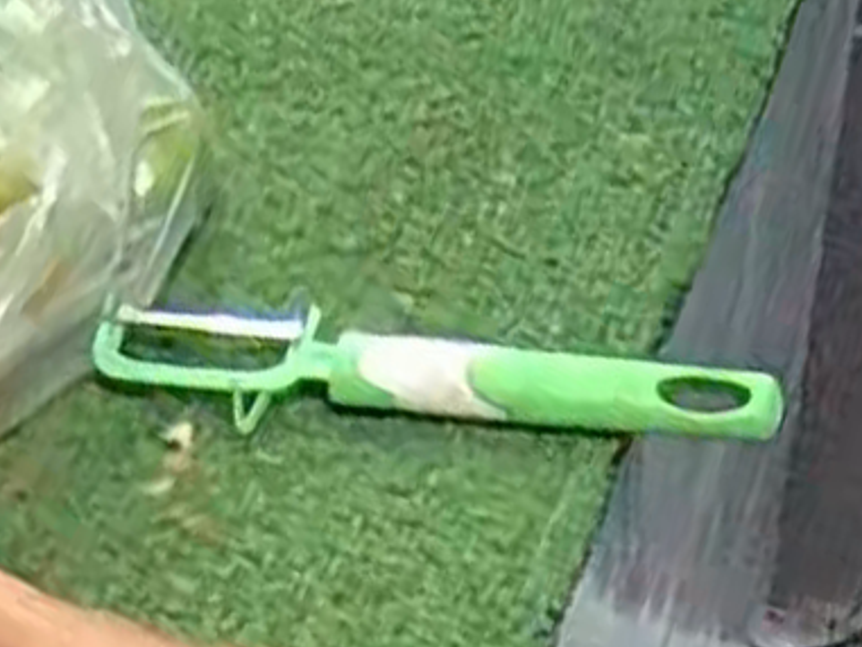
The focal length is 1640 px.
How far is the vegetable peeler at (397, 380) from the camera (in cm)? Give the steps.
Edge pixels: (92, 367), (773, 376)
Physical size ≈ 16.9 cm
Size in pixels = √((773 - 92)² + (376 - 367)²) = 681 px
Depth = focal length × physical size / size in pixels = 1640 × 16.9 / 681 = 40.7 cm
